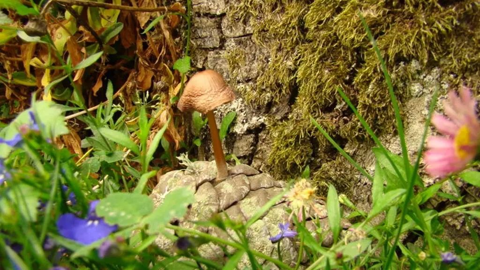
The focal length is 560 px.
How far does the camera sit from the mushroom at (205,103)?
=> around 227 mm
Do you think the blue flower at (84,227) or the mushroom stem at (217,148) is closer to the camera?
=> the blue flower
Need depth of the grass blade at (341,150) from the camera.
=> around 190 mm
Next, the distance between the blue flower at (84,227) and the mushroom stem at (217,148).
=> around 96 mm
